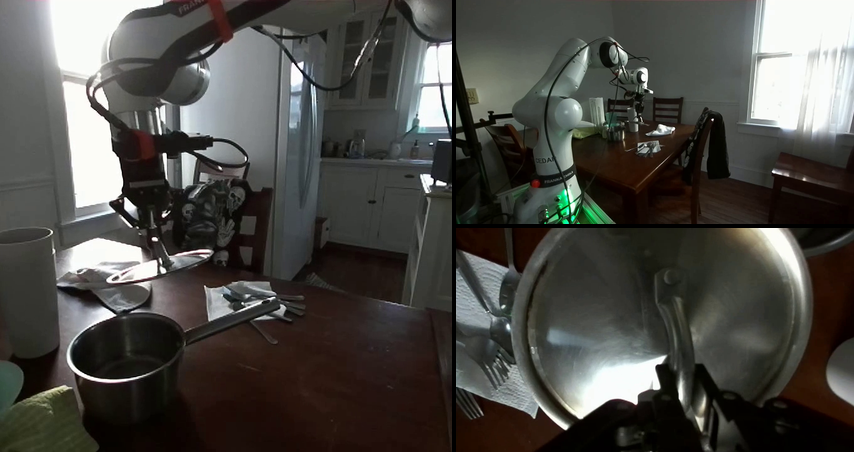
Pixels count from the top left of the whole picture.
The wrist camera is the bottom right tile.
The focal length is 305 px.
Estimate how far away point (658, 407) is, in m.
0.120
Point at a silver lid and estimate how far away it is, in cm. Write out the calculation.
Pixel: (624, 315)
Endpoints: (512, 322), (810, 284)
Size in the image = √((810 - 512)² + (322 - 284)²) = 300 px
Physical size ≈ 17.4 cm
Depth = focal length × physical size / size in the image = 305 × 17.4 / 300 = 17.7 cm
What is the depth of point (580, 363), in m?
0.186
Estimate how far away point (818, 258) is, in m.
0.304
